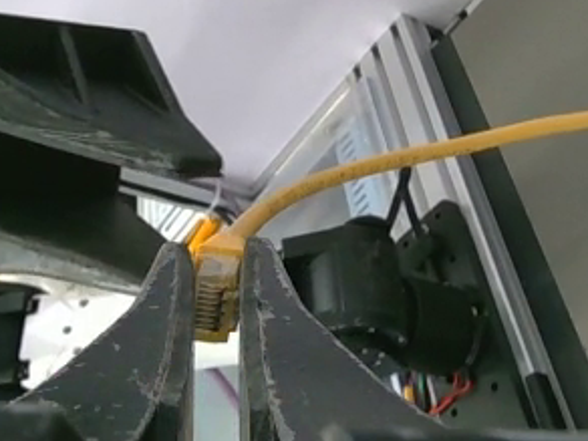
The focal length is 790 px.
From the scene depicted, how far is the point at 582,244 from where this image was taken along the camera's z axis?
0.509 metres

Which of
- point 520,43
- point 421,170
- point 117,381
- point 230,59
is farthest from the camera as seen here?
point 230,59

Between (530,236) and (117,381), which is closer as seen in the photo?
(117,381)

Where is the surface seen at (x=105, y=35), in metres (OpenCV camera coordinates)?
(-0.055, -0.054, 0.225)

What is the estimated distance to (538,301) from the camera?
1.747 ft

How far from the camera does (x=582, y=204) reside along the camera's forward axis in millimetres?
514

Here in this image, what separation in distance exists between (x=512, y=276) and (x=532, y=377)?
0.073 meters

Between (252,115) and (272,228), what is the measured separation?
0.420 ft

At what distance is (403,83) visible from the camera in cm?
70.3

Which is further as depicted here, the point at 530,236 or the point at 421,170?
the point at 421,170

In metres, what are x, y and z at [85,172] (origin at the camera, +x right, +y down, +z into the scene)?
(-0.061, -0.014, 0.229)

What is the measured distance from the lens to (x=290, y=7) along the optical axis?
0.710m

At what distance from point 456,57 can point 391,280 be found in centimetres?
25.2

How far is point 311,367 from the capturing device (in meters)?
0.089

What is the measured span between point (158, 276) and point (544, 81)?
499mm

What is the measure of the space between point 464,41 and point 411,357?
0.276m

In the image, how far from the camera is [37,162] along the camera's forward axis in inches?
8.72

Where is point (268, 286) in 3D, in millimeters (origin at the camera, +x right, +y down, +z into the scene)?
(-4, 9, 115)

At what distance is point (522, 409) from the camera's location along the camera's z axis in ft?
1.662

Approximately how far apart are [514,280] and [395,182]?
160 mm

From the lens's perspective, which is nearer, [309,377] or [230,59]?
[309,377]

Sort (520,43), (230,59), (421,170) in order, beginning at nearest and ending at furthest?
(520,43)
(421,170)
(230,59)

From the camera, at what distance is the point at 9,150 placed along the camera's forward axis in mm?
217
